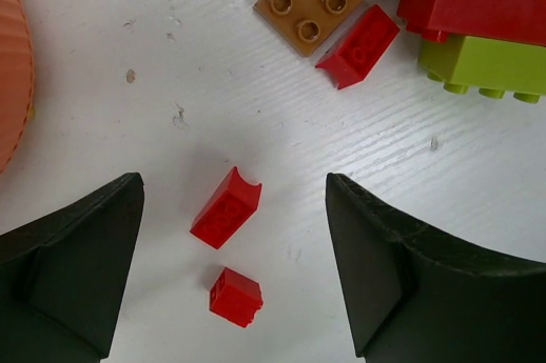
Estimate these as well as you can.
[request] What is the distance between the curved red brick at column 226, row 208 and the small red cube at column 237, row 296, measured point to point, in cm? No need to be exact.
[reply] 4
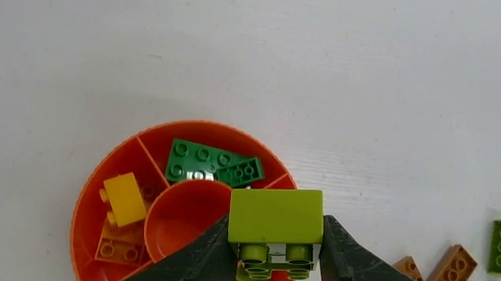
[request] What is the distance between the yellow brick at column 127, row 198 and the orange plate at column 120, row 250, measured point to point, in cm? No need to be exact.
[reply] 5
